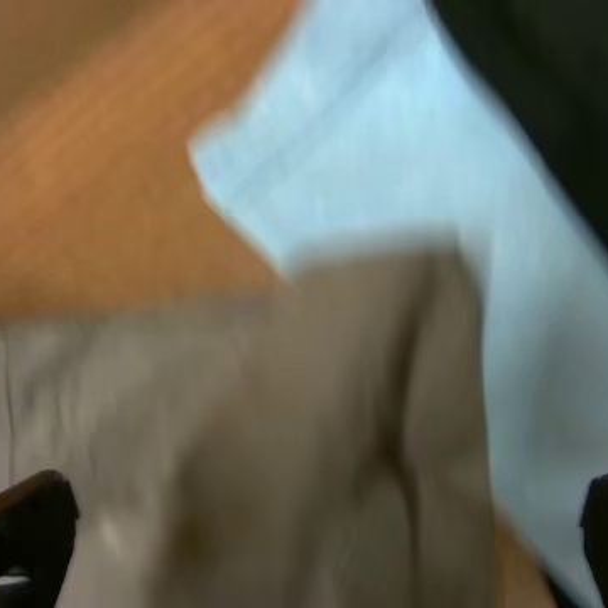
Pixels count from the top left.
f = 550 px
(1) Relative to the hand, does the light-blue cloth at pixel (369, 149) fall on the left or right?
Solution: Right
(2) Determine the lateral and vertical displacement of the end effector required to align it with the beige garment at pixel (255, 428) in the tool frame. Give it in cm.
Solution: Left 2.4 cm, down 4.1 cm
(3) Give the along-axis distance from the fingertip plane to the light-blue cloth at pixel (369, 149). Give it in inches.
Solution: 4.1 in
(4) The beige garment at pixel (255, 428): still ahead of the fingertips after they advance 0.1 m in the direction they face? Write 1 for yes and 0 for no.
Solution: 0
